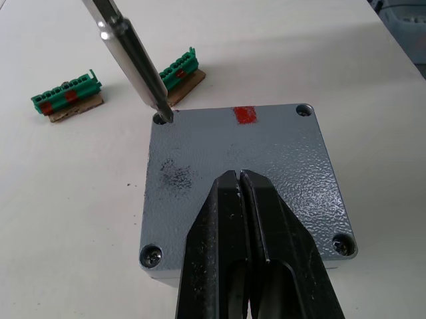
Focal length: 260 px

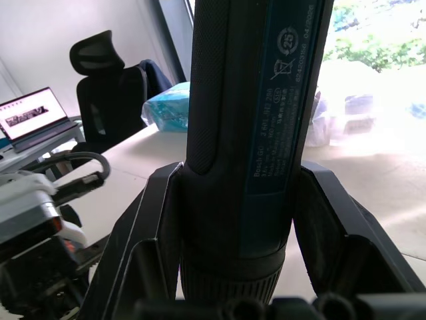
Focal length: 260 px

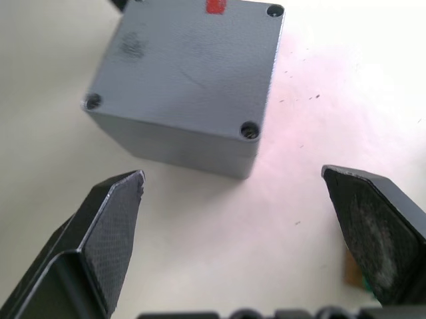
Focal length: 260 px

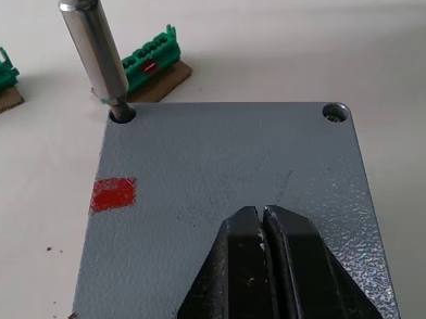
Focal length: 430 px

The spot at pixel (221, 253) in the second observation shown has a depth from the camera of 7.9 centimeters.
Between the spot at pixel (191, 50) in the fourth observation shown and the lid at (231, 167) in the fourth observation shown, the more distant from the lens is the spot at pixel (191, 50) in the fourth observation shown.
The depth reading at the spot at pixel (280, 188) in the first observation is 10.3 centimeters.
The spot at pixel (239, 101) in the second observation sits 6.2 centimeters from the camera.
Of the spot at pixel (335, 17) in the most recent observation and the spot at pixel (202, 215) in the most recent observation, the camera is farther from the spot at pixel (335, 17) in the most recent observation.
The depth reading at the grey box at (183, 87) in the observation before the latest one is 11.0 centimeters.
